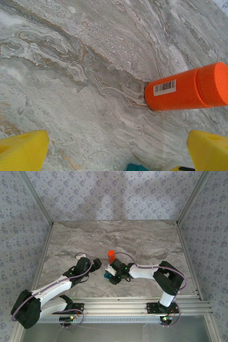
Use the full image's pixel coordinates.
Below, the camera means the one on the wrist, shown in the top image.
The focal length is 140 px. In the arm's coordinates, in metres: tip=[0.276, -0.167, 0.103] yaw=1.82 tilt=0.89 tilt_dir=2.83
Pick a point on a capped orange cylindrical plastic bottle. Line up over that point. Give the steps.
Capped orange cylindrical plastic bottle: at (185, 91)
Where the gripper would land: (76, 132)
Error right in the image ≈ 0.108 m
Error up in the image ≈ 0.049 m
Image right, in the arm's axes = (cos(yaw), sin(yaw)) = (cos(1.82), sin(1.82)) = (-0.247, 0.969)
Image up, in the arm's axes = (-sin(yaw), cos(yaw)) = (-0.969, -0.247)
Move = error right * image right + error up * image up = 0.108 * (-0.247, 0.969) + 0.049 * (-0.969, -0.247) = (-0.074, 0.093) m
Target = tip + move = (0.276, -0.167) + (-0.074, 0.093) = (0.202, -0.074) m
Length of the move = sqrt((-0.074)^2 + 0.093^2) = 0.119 m
Lined up before the move (within 0.02 m)? 0.119 >= 0.02, so no
